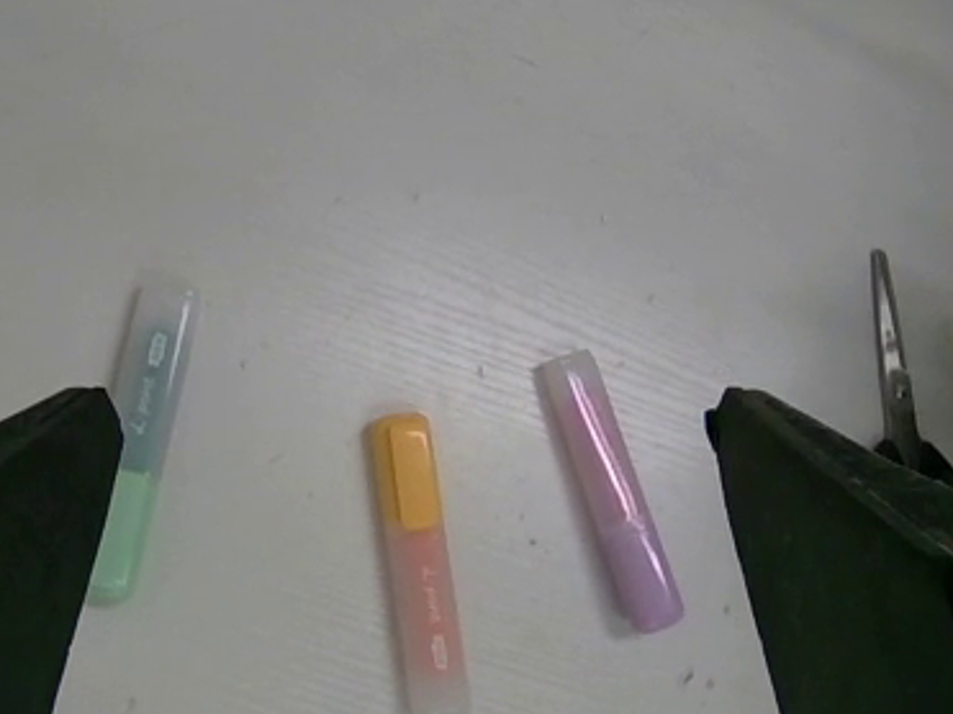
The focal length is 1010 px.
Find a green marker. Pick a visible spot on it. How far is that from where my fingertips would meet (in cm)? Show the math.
Where the fingertips would meet: pixel (414, 409), depth ≈ 14.9 cm
Green marker: pixel (152, 363), depth ≈ 37.3 cm
Forward = object depth - fingertip depth = 37.3 - 14.9 = 22.4 cm
Right of the fingertips ≈ -10.6 cm
Down from the fingertips ≈ 0.7 cm
Total distance = sqrt(forward^2 + right^2 + down^2) = sqrt(22.4^2 + (-10.6)^2 + 0.7^2) = 24.8 cm
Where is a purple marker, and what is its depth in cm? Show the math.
Position in the image: (576, 389)
Opposite edges: (563, 359), (659, 627)
Span in pixels = sqrt((659 - 563)^2 + (627 - 359)^2) = 285 px
Physical span ≈ 11.5 cm
Distance from the camera = focal length * physical span / span in pixels = 1010 * 11.5 / 285 = 40.8 cm
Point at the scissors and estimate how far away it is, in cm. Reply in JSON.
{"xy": [890, 330], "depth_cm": 48.9}
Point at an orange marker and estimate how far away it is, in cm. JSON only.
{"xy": [404, 450], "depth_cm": 39.0}
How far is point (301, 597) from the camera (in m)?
0.379
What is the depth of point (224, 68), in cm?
42.0
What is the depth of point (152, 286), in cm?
38.8
